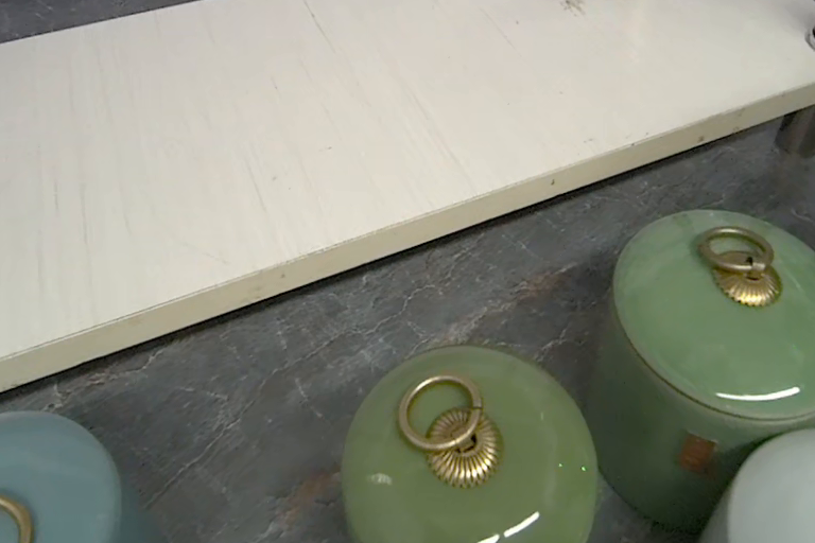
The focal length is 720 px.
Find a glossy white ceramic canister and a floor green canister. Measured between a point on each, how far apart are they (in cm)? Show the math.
Glossy white ceramic canister: at (792, 511), depth: about 19.6 cm
Floor green canister: at (467, 450), depth: about 19.8 cm
Difference in the image plane: about 9.0 cm
Depth difference = 19.8 - 19.6 = 0.2 cm
Total distance = sqrt(difference in the image plane^2 + depth difference^2) = sqrt(9.0^2 + 0.2^2) = 9.0 cm
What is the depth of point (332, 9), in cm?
39.9
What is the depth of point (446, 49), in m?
0.372
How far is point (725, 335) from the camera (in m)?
0.228
